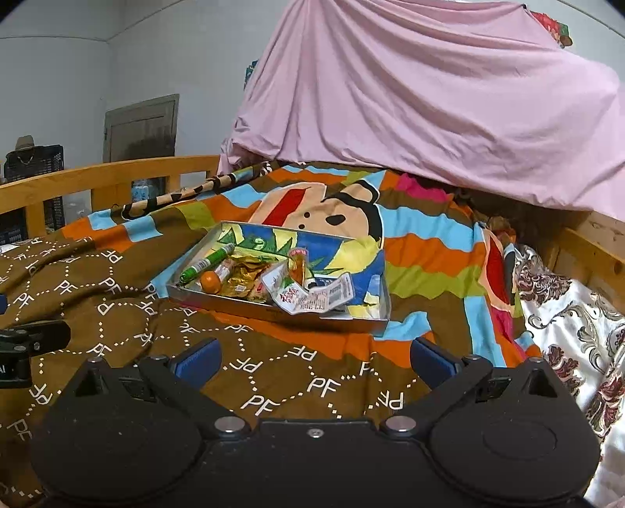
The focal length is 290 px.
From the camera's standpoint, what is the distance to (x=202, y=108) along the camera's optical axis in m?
1.275

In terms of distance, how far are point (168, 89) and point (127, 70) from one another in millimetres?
612

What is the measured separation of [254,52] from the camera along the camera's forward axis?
108.1 centimetres

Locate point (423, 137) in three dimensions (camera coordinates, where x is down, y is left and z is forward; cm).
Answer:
(-36.1, -29.4, 71.0)

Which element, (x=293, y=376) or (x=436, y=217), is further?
(x=436, y=217)

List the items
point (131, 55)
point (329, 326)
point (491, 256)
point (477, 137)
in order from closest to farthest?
point (329, 326) → point (491, 256) → point (477, 137) → point (131, 55)

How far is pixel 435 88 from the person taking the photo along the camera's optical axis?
65.8 centimetres

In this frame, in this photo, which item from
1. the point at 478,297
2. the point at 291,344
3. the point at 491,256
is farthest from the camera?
the point at 491,256

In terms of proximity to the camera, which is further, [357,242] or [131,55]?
[131,55]

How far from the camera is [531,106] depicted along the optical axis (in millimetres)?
498

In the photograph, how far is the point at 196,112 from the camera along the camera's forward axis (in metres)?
1.297

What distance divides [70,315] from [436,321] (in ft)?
1.712

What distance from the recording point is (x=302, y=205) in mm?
679

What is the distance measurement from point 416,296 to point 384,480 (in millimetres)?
478

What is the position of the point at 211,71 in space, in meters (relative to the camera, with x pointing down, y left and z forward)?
(-1.017, 0.545, 1.189)

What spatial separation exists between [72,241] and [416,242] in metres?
0.660

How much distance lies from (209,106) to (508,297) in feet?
4.916

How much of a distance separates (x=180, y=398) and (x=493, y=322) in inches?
17.18

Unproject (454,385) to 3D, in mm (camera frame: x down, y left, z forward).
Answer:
(33, -38, 70)

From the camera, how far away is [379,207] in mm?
671

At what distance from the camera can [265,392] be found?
0.282m

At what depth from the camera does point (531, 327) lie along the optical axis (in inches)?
15.18

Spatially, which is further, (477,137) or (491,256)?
(477,137)
